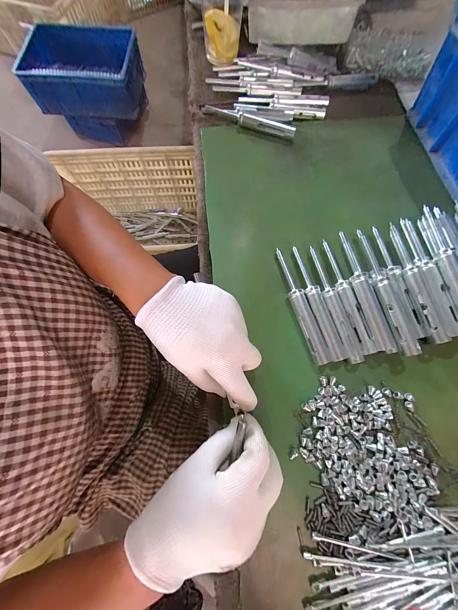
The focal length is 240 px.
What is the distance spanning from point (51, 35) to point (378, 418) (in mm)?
1590

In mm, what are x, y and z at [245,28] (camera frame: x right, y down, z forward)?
(30, -493, 424)

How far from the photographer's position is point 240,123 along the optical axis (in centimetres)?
36.6

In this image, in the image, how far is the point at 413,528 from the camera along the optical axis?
8.79 inches

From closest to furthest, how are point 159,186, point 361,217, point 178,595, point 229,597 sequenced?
point 229,597, point 361,217, point 178,595, point 159,186

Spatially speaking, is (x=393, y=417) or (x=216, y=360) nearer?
(x=216, y=360)

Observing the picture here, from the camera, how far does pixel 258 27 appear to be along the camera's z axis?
0.39 m

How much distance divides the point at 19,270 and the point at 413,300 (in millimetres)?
386

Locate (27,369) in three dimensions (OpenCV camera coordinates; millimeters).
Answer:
(-157, 51, 185)

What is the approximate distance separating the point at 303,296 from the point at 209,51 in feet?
1.54

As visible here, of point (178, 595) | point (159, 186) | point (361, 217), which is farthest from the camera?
point (159, 186)

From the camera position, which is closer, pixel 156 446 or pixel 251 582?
pixel 251 582

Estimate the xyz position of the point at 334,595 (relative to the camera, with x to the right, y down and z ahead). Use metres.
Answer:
(0.094, 0.257, 0.210)

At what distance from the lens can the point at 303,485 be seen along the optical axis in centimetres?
23.8

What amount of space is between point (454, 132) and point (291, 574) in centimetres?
53.9

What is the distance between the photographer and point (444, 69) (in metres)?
0.31

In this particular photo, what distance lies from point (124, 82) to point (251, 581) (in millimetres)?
1320

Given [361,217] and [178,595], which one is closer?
[361,217]

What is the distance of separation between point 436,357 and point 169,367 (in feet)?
1.38

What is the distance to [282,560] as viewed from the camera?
222mm

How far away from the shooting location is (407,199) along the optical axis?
1.065ft

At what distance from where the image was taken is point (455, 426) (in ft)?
0.83

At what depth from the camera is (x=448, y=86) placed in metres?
0.31
